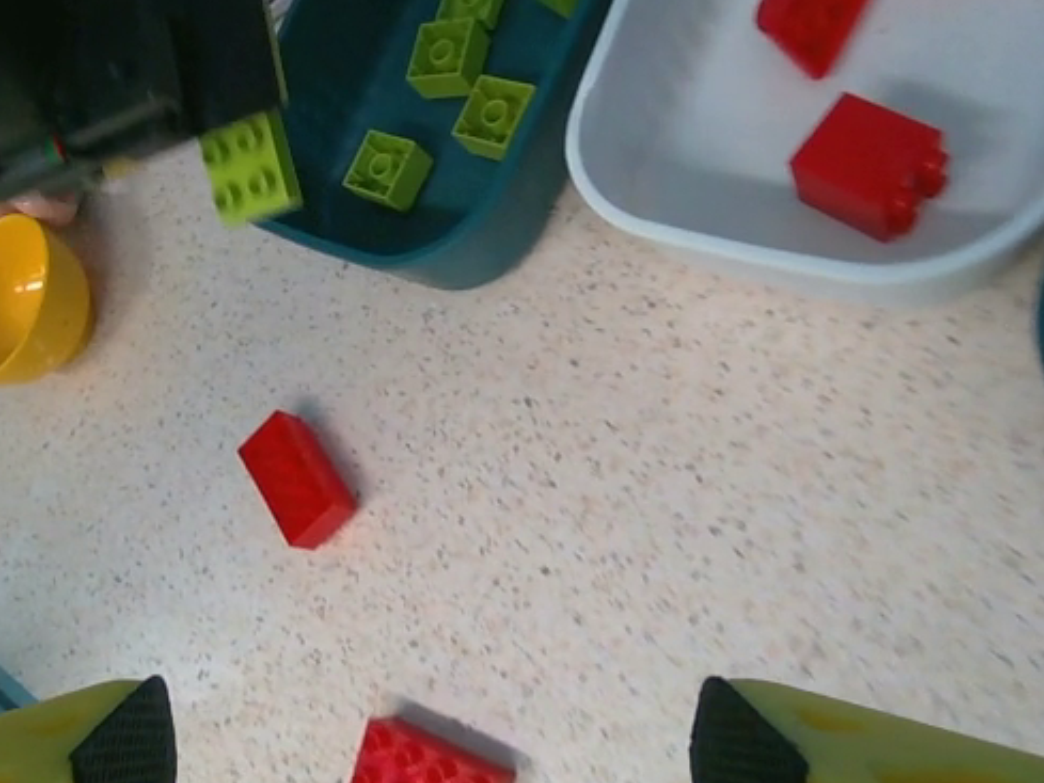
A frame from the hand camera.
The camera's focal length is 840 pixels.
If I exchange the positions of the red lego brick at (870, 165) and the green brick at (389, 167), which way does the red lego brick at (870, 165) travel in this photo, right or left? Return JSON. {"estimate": "left"}
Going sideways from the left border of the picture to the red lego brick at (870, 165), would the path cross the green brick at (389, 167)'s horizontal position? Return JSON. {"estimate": "yes"}
